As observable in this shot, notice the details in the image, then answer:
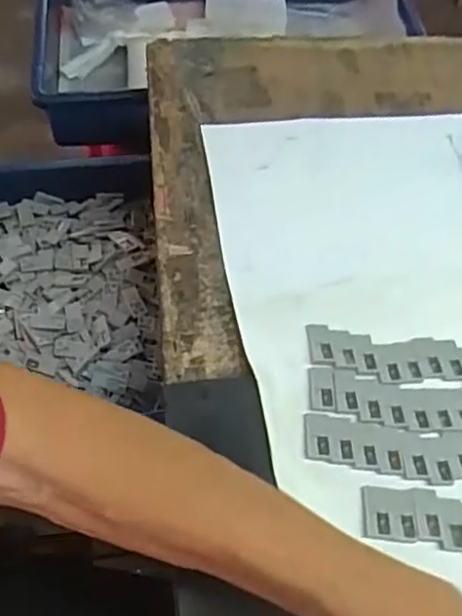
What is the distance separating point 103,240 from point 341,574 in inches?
16.93

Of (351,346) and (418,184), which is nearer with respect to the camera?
(351,346)

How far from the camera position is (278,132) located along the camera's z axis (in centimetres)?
51.9

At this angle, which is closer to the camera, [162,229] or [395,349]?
[395,349]

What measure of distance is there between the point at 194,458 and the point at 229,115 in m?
0.338

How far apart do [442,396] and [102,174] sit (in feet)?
1.309

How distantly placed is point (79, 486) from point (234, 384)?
13.6cm

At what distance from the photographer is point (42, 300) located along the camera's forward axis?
561mm

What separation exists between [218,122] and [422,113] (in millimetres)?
171

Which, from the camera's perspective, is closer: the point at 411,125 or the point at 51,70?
the point at 411,125

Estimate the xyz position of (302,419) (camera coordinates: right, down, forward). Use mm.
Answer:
(41, 64, 370)

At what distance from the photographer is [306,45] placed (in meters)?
0.602

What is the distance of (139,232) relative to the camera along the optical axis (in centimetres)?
62.3

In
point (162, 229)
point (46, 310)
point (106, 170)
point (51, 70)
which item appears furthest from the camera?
point (51, 70)

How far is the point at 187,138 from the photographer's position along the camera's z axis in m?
0.501

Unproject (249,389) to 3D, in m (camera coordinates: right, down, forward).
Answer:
(0.010, 0.047, 0.371)

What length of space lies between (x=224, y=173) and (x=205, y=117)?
0.222ft

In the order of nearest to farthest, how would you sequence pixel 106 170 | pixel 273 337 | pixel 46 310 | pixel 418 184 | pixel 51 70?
1. pixel 273 337
2. pixel 418 184
3. pixel 46 310
4. pixel 106 170
5. pixel 51 70

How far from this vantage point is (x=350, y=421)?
0.373 meters

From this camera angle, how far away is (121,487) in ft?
0.827

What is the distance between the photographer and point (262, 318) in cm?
40.7

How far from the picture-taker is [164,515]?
0.253 meters

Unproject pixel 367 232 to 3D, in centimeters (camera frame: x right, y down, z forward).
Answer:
(9.5, -5.3, 46.2)
